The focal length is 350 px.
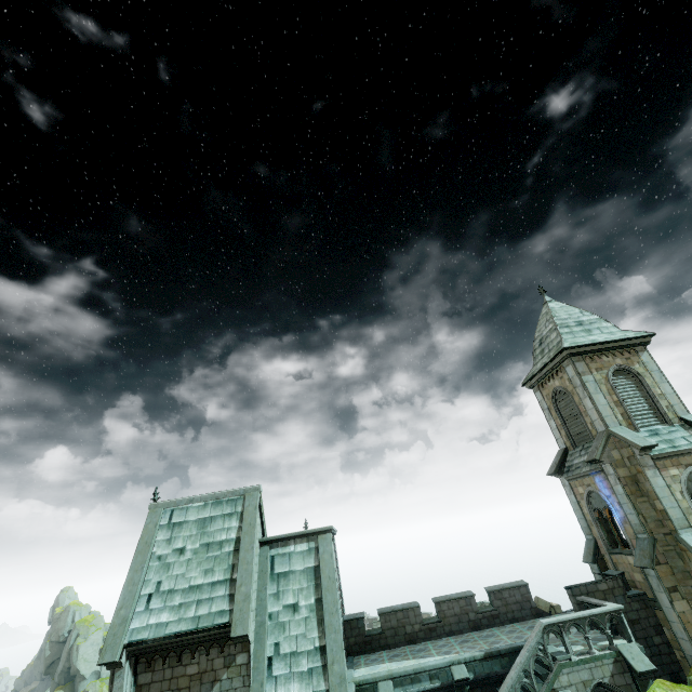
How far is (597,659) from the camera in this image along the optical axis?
13523 millimetres

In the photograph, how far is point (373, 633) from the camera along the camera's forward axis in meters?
18.9

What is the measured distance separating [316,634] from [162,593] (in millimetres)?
6640

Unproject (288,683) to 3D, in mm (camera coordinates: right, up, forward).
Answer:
(-2171, -12680, 12984)

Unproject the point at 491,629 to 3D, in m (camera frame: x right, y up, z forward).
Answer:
(7.85, -15.33, 18.69)

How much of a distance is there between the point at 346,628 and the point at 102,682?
6652 cm

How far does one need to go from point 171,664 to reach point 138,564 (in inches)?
161

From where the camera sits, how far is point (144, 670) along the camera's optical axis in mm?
13125

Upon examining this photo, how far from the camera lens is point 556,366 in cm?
2184

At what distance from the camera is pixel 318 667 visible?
524 inches

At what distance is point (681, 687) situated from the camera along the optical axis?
11547 mm

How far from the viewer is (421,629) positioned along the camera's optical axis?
746 inches

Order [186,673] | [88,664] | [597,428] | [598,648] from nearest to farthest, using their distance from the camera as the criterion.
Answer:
[186,673] → [598,648] → [597,428] → [88,664]

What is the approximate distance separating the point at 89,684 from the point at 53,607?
27.2 meters

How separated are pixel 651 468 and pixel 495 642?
37.1 feet

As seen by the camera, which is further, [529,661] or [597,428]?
[597,428]

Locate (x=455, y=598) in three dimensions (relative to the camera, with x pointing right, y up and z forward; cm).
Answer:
(621, -1429, 1958)

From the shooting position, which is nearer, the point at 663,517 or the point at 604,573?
the point at 663,517

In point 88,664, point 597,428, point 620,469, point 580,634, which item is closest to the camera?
point 580,634

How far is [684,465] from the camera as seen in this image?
16.9 m

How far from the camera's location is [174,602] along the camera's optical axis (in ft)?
46.5

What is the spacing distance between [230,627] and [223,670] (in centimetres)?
159
